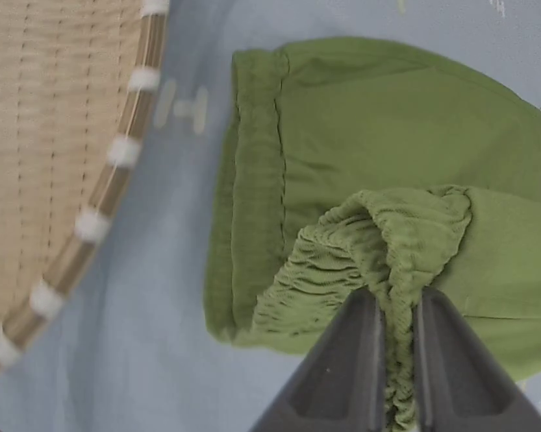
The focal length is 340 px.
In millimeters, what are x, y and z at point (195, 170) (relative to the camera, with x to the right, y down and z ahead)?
(-44, -25, 205)

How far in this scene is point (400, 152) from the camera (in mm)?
249

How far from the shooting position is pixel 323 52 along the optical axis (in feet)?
0.678

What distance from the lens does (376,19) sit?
0.239 m

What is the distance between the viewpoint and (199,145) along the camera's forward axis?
8.00 inches

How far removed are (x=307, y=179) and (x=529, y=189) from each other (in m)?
0.379

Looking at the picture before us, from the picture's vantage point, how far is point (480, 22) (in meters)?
0.303

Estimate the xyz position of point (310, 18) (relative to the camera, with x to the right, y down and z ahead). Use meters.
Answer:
(0.021, -0.139, 0.215)

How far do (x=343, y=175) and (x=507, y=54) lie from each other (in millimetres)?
344

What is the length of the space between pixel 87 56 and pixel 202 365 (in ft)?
0.618

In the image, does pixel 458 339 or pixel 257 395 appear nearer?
pixel 458 339

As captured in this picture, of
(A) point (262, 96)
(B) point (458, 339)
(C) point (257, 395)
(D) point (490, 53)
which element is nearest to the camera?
(B) point (458, 339)

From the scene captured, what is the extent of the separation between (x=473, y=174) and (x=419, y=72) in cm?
12.4

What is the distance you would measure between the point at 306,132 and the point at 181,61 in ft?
0.287

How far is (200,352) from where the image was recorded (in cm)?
22.8

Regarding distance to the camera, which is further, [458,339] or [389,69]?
[389,69]

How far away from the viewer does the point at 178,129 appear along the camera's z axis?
0.643 ft

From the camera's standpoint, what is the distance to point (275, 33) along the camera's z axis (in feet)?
0.680

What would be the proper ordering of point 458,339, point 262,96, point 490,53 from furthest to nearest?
point 490,53 > point 262,96 > point 458,339

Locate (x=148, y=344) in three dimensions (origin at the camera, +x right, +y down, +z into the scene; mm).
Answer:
(-75, 78, 213)

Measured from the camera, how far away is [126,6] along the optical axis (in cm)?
13.2

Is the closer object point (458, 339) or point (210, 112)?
point (458, 339)

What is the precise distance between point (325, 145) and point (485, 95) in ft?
0.769
